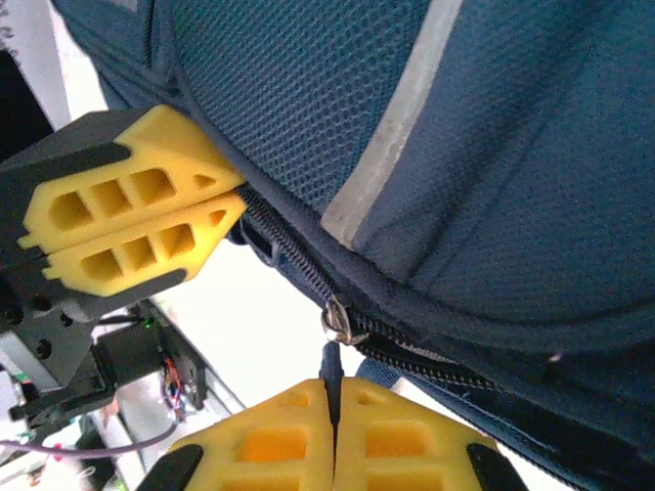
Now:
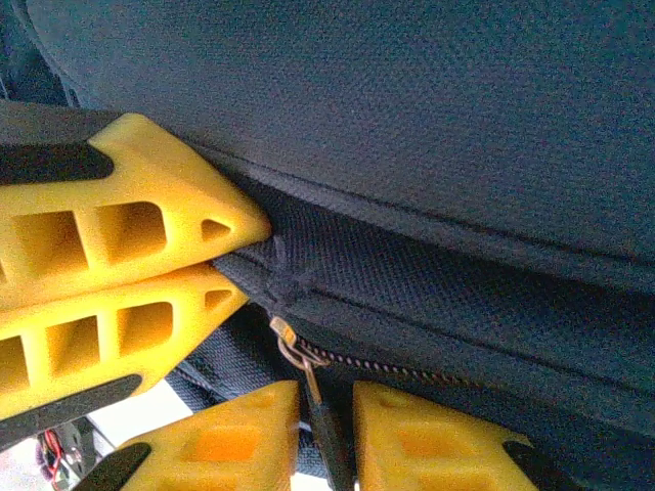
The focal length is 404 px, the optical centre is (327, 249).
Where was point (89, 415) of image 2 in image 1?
[202, 356]
